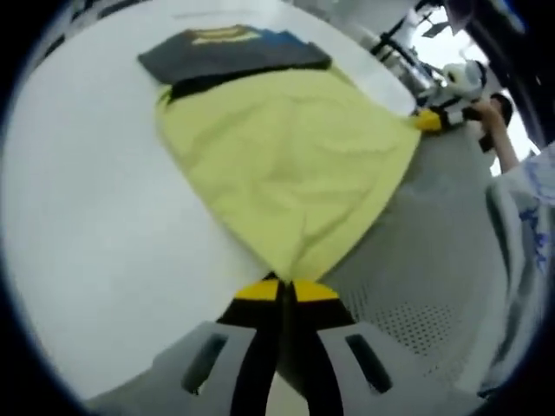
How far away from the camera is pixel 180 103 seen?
15.0cm

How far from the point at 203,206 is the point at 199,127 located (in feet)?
0.251

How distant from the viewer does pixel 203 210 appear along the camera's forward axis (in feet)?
0.439

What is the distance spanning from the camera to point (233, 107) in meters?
0.171

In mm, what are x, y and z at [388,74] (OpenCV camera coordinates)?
(421, -520, 511)

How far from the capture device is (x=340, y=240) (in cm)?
16.0

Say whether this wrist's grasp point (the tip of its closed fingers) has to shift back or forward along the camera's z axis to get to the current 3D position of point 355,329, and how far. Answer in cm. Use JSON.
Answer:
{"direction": "back", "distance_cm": 6.7}

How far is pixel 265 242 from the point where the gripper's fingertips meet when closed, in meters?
0.027

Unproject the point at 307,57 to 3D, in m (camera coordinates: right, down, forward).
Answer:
(0.043, -0.271, 0.260)

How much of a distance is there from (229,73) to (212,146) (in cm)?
11.8

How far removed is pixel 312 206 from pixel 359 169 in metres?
0.091

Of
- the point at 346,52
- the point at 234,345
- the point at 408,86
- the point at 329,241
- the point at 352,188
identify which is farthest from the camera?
the point at 408,86

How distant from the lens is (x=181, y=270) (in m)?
0.113

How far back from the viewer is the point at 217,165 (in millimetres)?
145

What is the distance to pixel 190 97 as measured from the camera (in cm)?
15.6

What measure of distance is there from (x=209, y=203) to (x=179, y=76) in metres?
0.161

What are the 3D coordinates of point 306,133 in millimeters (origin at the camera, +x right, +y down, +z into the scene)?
(25, -78, 195)

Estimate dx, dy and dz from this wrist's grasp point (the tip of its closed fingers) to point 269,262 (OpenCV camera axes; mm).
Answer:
(-8, -8, 4)

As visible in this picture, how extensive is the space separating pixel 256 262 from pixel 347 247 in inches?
3.25

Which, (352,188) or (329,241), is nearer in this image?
(329,241)

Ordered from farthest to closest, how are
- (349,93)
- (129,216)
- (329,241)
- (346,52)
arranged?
(346,52) > (349,93) > (329,241) > (129,216)

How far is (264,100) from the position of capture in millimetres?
190

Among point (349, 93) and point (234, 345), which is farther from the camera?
point (349, 93)

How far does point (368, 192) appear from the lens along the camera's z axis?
198mm

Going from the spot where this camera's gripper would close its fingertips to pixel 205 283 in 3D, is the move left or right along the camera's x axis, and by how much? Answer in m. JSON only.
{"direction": "left", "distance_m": 0.055}

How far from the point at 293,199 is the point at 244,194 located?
4.2 centimetres

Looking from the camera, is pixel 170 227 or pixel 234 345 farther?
pixel 170 227
